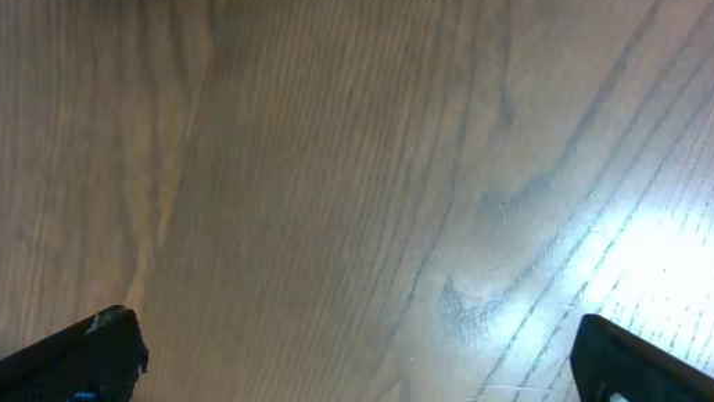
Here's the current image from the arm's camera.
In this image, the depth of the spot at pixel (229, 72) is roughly 263mm.
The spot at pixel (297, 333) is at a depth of 301mm.
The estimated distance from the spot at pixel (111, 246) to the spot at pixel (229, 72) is 143mm.
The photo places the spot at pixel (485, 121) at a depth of 257mm.
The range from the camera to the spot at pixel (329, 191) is 275mm.
